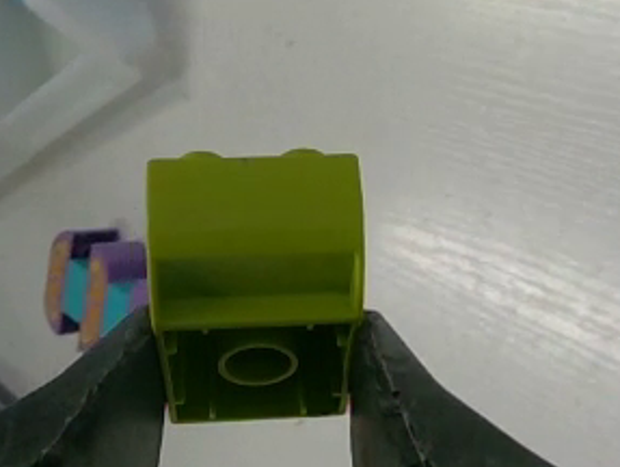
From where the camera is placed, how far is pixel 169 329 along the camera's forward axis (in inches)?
4.99

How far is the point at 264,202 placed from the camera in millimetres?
124

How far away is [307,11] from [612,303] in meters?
0.187

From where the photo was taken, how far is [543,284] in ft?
1.053

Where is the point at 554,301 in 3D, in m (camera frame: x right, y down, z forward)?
(0.091, 0.025, 0.318)

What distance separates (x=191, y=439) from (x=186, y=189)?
0.362 m

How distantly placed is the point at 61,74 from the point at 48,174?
0.109 meters

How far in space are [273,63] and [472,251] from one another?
0.136m

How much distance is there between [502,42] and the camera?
32.5 centimetres

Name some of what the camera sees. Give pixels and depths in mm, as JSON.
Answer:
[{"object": "single lime brick", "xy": [255, 282], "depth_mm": 127}]

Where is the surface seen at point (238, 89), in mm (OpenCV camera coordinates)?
(-36, -72, 421)

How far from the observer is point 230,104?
1.395 ft

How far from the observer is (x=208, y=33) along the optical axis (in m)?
0.433

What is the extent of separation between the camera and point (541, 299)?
321 millimetres

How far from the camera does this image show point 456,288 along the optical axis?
345 mm

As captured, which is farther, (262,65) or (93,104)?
(93,104)

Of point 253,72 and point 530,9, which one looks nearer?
point 530,9

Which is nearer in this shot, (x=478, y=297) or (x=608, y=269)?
(x=608, y=269)
